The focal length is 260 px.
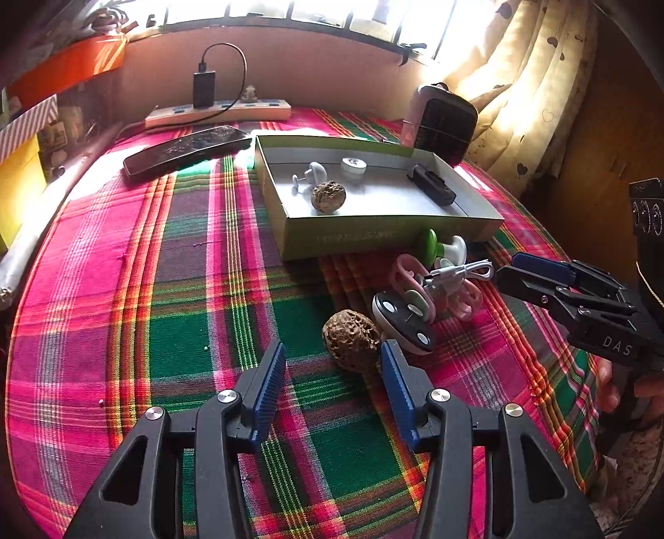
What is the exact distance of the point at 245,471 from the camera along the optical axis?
0.087 metres

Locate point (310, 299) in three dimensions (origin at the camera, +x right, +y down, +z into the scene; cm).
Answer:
(-1.3, 1.1, 15.5)

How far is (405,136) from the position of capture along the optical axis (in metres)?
0.334

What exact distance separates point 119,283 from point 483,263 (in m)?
0.252

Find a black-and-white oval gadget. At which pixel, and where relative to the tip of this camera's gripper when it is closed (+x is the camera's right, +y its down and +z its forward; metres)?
(403, 324), offset (0.038, -0.012, 0.000)

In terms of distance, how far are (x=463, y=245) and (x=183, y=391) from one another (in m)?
0.204

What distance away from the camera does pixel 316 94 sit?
18.94 inches

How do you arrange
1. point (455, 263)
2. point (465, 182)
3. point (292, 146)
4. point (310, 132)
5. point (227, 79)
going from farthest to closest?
point (227, 79)
point (310, 132)
point (465, 182)
point (292, 146)
point (455, 263)

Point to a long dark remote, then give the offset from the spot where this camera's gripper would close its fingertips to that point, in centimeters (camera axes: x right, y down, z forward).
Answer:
(187, 149), offset (-16.5, -18.6, 10.0)

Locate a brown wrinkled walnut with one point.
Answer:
(352,340)

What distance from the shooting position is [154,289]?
0.132 metres

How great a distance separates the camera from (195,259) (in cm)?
15.4

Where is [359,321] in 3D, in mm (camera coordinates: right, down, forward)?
(13, 19, 122)

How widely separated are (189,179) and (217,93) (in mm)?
380

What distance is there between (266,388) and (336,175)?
0.233 metres

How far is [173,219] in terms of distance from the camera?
174 mm

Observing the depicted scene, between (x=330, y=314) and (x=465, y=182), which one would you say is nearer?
(x=330, y=314)

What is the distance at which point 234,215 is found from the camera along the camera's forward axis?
188 mm

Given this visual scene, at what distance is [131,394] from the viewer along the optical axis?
91 millimetres

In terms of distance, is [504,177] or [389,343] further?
[504,177]
